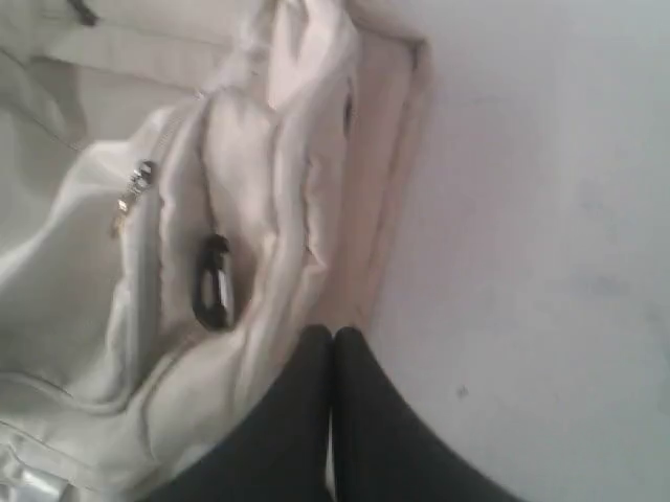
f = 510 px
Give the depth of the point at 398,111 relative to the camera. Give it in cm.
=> approximately 34.4 cm
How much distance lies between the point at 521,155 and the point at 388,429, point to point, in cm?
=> approximately 29.2 cm
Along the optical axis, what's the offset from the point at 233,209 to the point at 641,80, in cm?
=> approximately 8.6 cm
